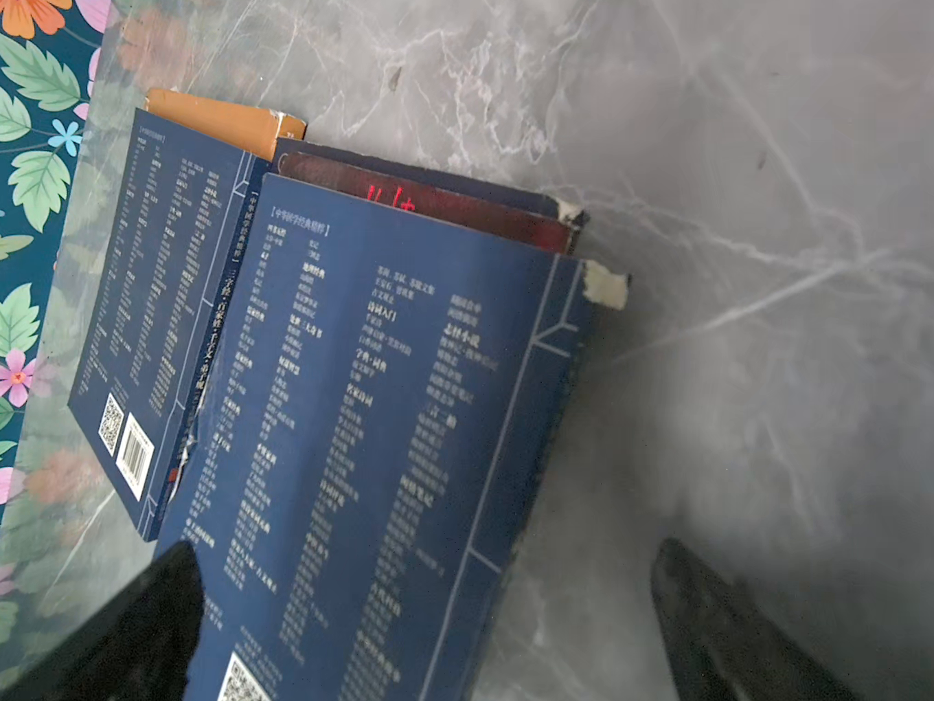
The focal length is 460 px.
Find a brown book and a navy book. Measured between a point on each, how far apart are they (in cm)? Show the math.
Brown book: at (408, 195), depth ≈ 15.5 cm
Navy book: at (189, 195), depth ≈ 22.9 cm
Difference across the image ≈ 11.1 cm
Depth difference = 22.9 - 15.5 = 7.4 cm
Distance = √(difference across the image² + depth difference²) = √(11.1² + 7.4²) = 13.3 cm
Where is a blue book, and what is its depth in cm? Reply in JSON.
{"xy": [372, 427], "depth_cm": 14.1}
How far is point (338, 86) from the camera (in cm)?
20.9
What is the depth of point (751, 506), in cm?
9.9
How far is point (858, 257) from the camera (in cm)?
9.2
